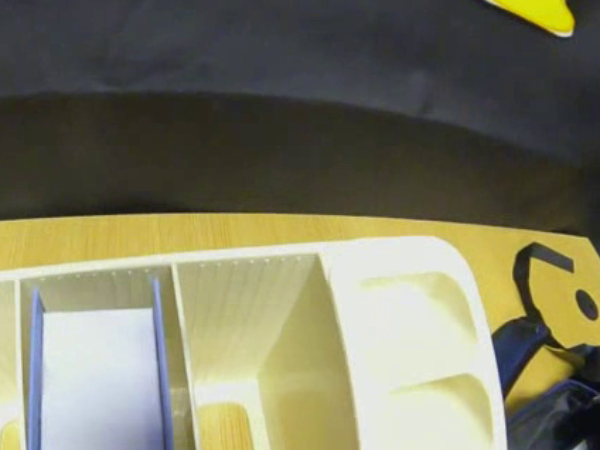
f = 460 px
The white bookshelf at <416, 401> is less than 0.1 meters from camera, true?
nope

what depth is the spot at <388, 36> at
Use a full sentence.
The spot at <388, 36> appears at a camera distance of 0.39 meters.

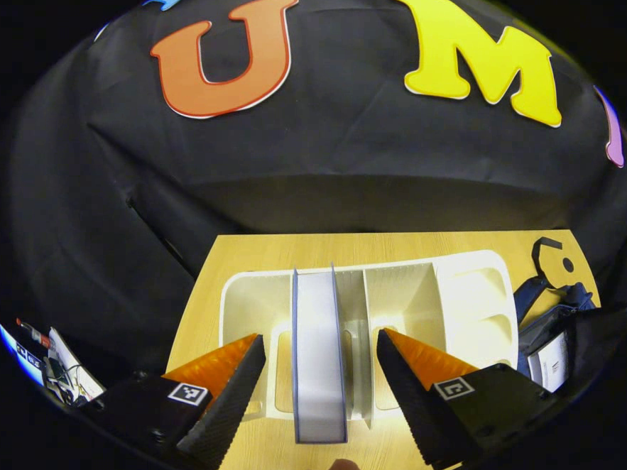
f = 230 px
The white bookshelf at <248, 302> is less than 0.55 meters from camera, true?
yep

what depth is the spot at <242, 277> at
Use a full sentence.
The spot at <242, 277> appears at a camera distance of 0.25 meters.

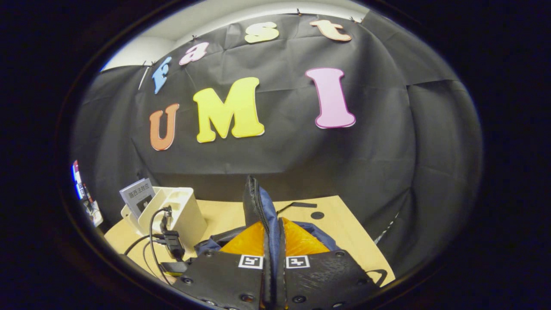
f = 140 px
The small dark disc at <317, 215> is less than 0.2 meters from camera, true?
nope

what depth is the spot at <287, 190> at
Use a full sentence.
The spot at <287, 190> appears at a camera distance of 0.63 meters.

